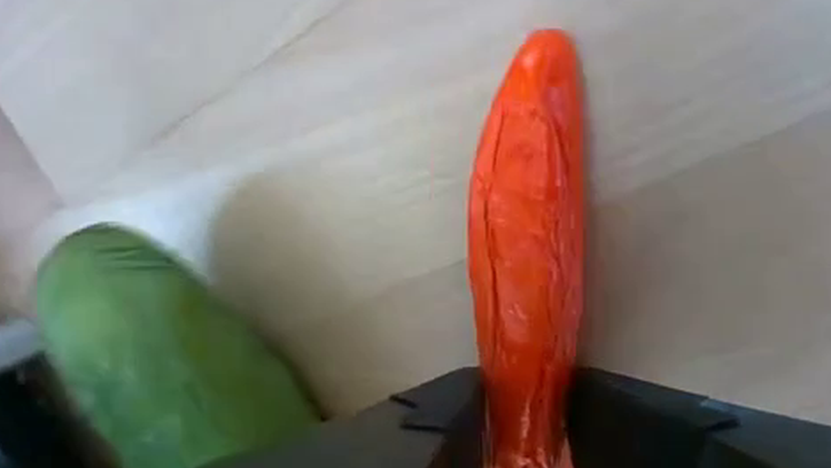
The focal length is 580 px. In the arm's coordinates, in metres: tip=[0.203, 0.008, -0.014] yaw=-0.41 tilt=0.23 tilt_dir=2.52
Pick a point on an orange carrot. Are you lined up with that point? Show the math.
Orange carrot: pixel (527, 183)
Where the gripper would land: (520, 399)
Error right in the image ≈ 0.001 m
Error up in the image ≈ 0.042 m
Image right, in the arm's axes = (cos(yaw), sin(yaw)) = (cos(-0.41), sin(-0.41)) = (0.917, -0.399)
Image up, in the arm's axes = (-sin(yaw), cos(yaw)) = (0.399, 0.917)
Move = error right × image right + error up × image up = 0.001 × (0.917, -0.399) + 0.042 × (0.399, 0.917) = (0.018, 0.038) m
New position = tip + move = (0.203, 0.008) + (0.018, 0.038) = (0.221, 0.046) m
Distance to move = √(0.018² + 0.038²) = 0.042 m
Lined up (within 0.02 m)? 0.042 ≥ 0.02, so no
